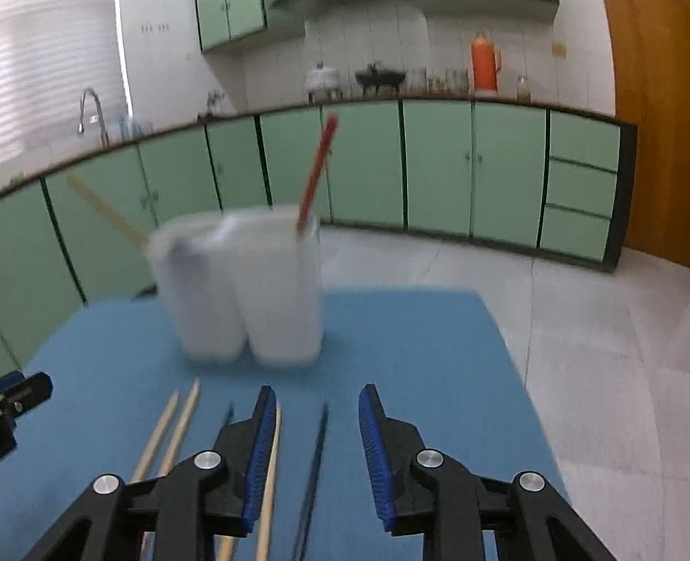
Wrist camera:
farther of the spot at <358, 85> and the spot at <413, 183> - The spot at <358, 85>.
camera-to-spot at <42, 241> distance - 1.0 m.
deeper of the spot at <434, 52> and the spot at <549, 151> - The spot at <434, 52>.
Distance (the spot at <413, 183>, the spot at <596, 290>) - 1.1 m.
